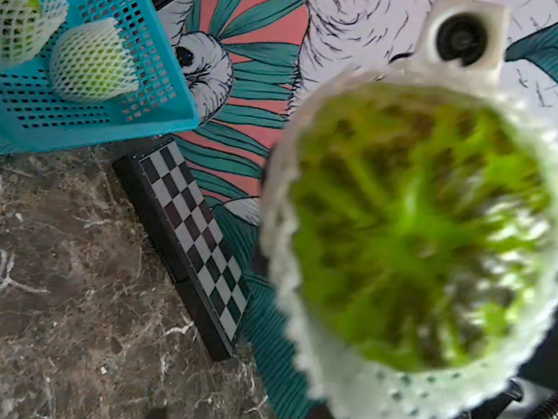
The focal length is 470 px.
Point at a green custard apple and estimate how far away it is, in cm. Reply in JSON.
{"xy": [465, 233], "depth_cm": 11.3}
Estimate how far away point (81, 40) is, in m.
0.534
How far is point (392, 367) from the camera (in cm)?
11.7
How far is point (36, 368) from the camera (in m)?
0.383
